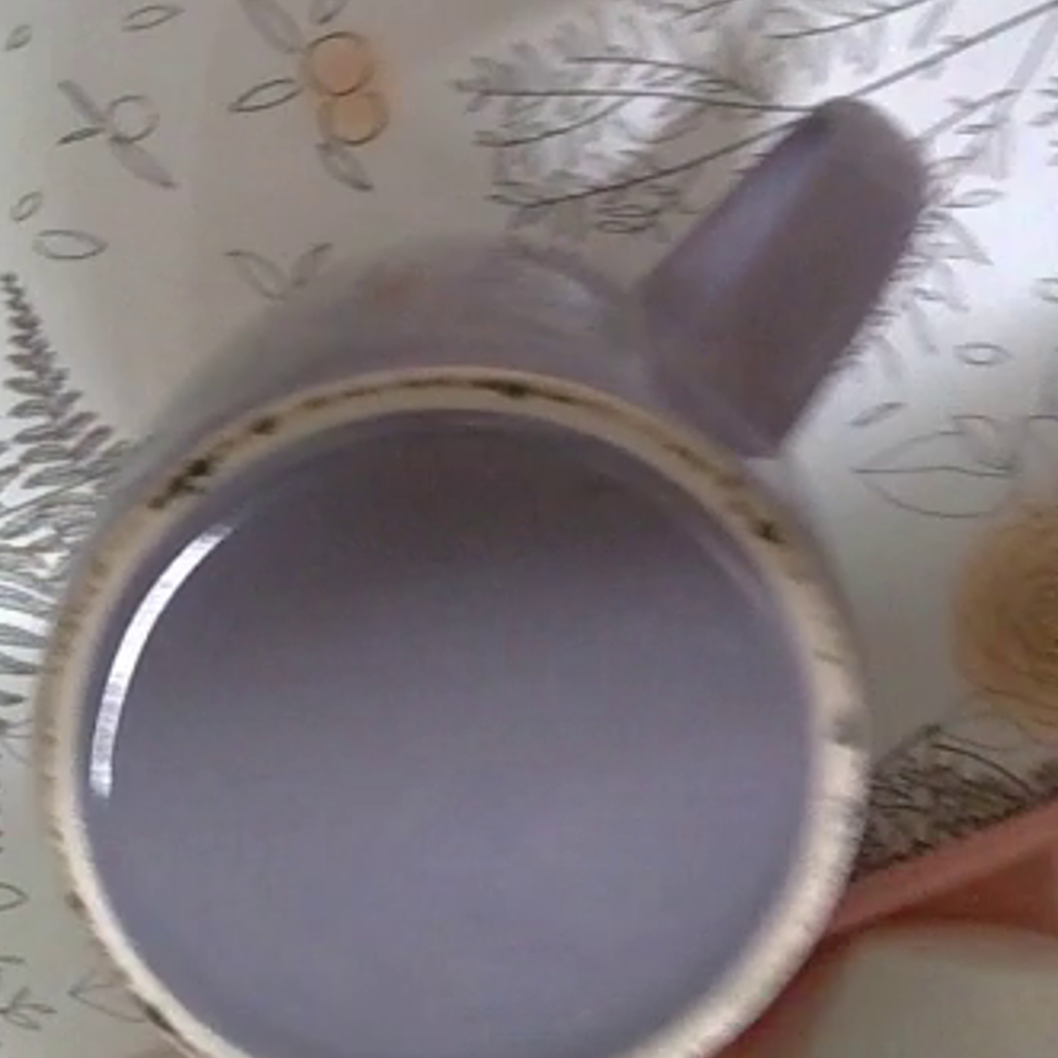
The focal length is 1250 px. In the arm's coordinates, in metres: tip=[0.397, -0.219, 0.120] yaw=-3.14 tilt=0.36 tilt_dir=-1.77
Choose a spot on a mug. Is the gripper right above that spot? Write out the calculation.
Mug: pixel (461, 775)
Going straight down, the gripper lands at: (577, 737)
Offset right in the picture ~ -0.010 m
Offset up in the picture ~ -0.003 m
Picture right, in the arm's axes = (cos(yaw), sin(yaw)) = (cos(-3.14), sin(-3.14)) = (-1.000, -0.002)
Picture up, in the arm's axes = (-sin(yaw), cos(yaw)) = (0.002, -1.000)
Move = offset right * picture right + offset up * picture up = -0.010 * (-1.000, -0.002) + (-0.003) * (0.002, -1.000) = (0.010, 0.003) m
New position = tip + move = (0.397, -0.219) + (0.010, 0.003) = (0.407, -0.216) m
Distance to move = sqrt(0.010**2 + 0.003**2) = 0.010 m
Lined up (within 0.02 m)? 0.010 < 0.02, so yes
